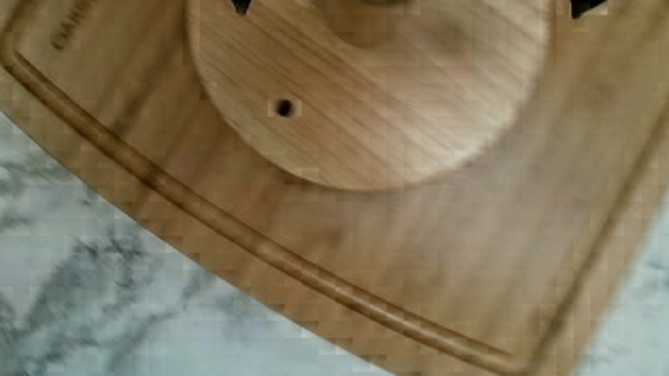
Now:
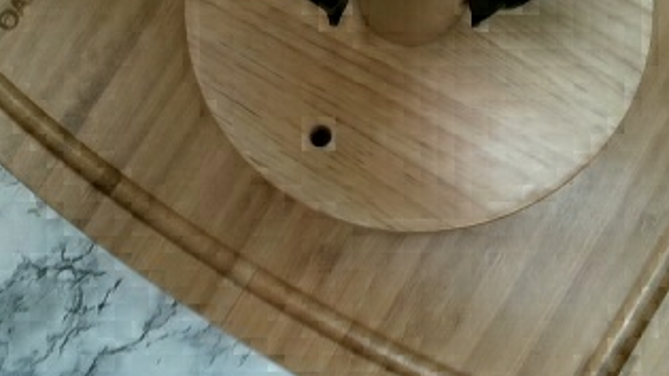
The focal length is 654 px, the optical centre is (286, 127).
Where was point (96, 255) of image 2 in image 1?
[141, 238]
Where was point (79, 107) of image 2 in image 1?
[126, 116]
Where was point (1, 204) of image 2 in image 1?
[55, 197]
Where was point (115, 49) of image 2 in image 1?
[155, 67]
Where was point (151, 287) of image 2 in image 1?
[189, 263]
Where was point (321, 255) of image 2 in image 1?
[331, 235]
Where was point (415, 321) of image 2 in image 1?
[406, 286]
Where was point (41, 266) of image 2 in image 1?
[93, 248]
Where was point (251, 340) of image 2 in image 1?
[276, 307]
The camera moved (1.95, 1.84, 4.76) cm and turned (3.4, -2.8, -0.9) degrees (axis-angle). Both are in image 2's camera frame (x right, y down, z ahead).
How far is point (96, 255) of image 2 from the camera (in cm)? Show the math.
In image 1: (141, 238)
Lens distortion: small
Corrected for the turn = (141, 238) rotated by (-3.4, 2.8, 0.9) degrees = (171, 275)
Shift in x = 171 - 96 = 75 px
Pixels from centre = 171 - 286 = -115 px
Depth = (focal length * move right - pixels from centre * move ahead) / shift = (654 * 1.95 - (-115) * 4.76) / 75 = (1275.3 - (-547.4)) / 75 = 1822.7 / 75 = 24.3 cm
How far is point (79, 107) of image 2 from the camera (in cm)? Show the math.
In image 1: (126, 116)
Lens distortion: small
Corrected for the turn = (126, 116) rotated by (-3.4, 2.8, 0.9) degrees = (159, 153)
Shift in x = 159 - 79 = 80 px
Pixels from centre = 159 - 286 = -127 px
Depth = (focal length * move right - pixels from centre * move ahead) / shift = (654 * 1.95 - (-127) * 4.76) / 80 = (1275.3 - (-604.52)) / 80 = 1879.82 / 80 = 23.5 cm
